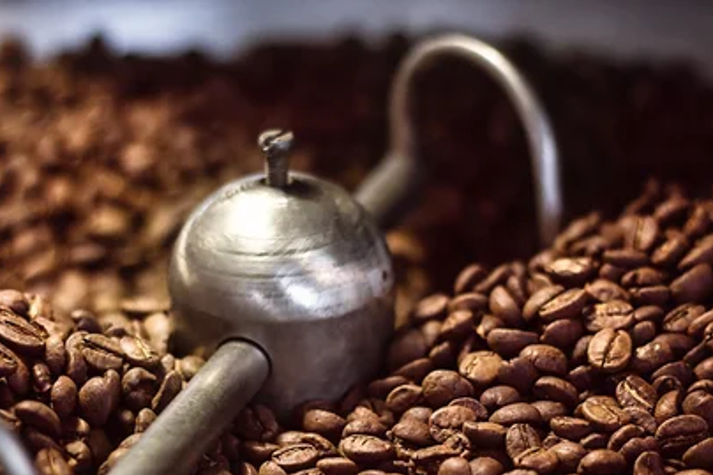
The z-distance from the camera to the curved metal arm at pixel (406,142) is 18.8 in.
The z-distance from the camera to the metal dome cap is 14.9 in.
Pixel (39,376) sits 14.3 in from the camera.
